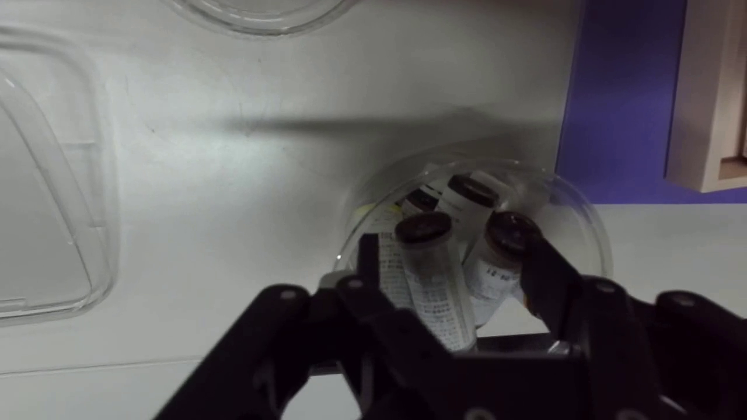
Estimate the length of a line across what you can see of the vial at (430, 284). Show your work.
Real size ≈ 2.5 cm
Opposite edges: (409, 289), (463, 277)
Size in pixels = √((463 − 409)² + (289 − 277)²) = 55 px
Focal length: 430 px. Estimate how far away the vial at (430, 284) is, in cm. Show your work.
Distance from the camera = focal length × real size / size in pixels = 430 × 2.5 / 55 = 19.5 cm
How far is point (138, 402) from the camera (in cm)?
26.2
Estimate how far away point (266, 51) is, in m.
0.202
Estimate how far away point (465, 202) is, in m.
0.205
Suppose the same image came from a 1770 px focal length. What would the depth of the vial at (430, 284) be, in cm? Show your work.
Distance from the camera = focal length × real size / size in pixels = 1770 × 2.5 / 55 = 80.5 cm
